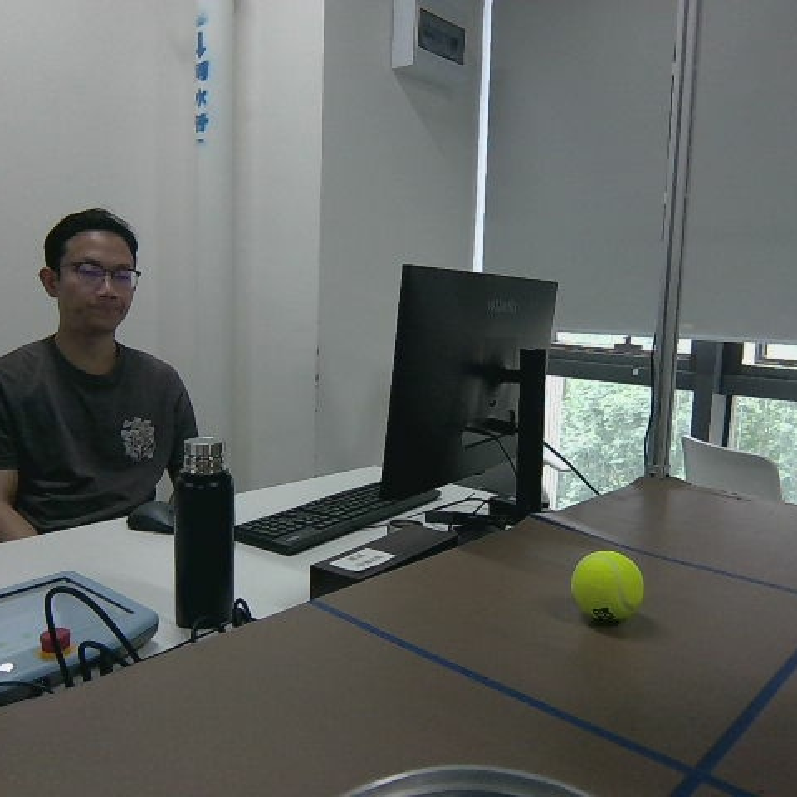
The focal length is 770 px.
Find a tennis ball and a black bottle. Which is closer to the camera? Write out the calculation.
Tennis ball: pixel (606, 580), depth: about 73.8 cm
Black bottle: pixel (201, 497), depth: about 91.3 cm
Comparison: 73.8 < 91.3
Closer: tennis ball
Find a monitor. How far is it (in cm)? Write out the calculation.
Pixel: (467, 331)
Opposite edges: (461, 478), (477, 273)
Size in pixels = sqrt((477 - 461)^2 + (478 - 273)^2) = 206 px
Actual size: about 31.1 cm
Depth = focal length * actual size / size in pixels = 770 * 31.1 / 206 = 116.2 cm
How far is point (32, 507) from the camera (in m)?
1.543
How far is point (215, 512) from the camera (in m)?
0.922
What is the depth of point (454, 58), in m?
2.740
